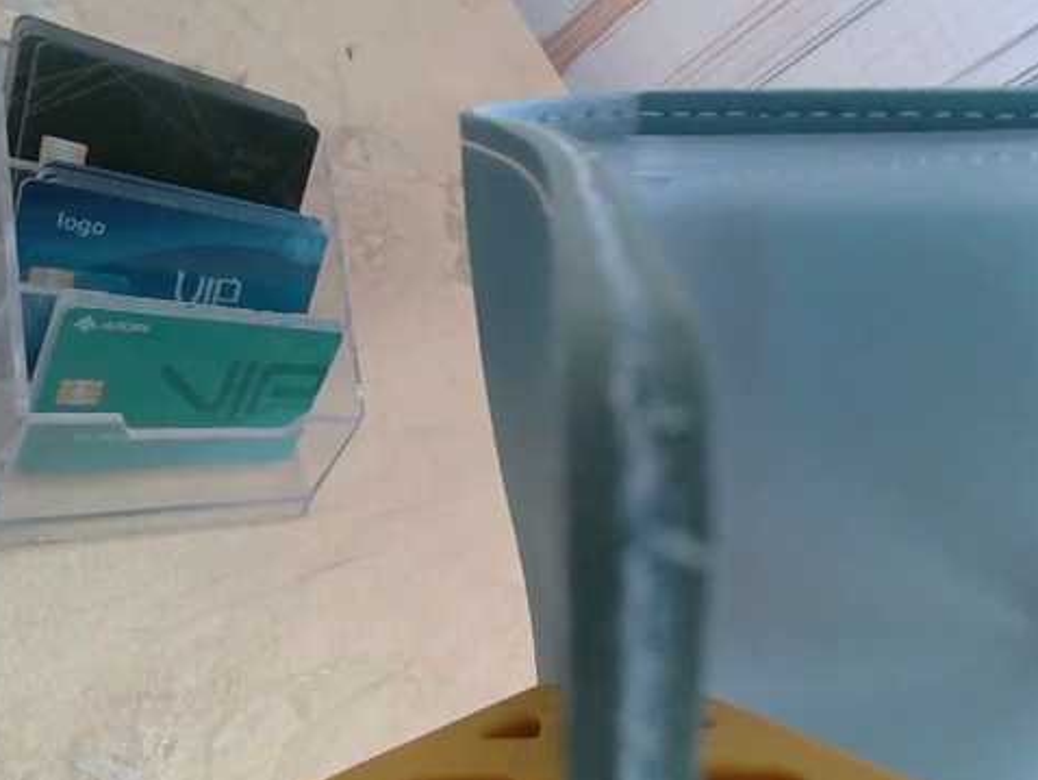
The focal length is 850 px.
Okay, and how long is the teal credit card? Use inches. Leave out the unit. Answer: 3.3
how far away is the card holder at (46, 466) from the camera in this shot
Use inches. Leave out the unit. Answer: 8.9
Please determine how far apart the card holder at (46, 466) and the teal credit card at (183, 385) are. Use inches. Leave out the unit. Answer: 1.6
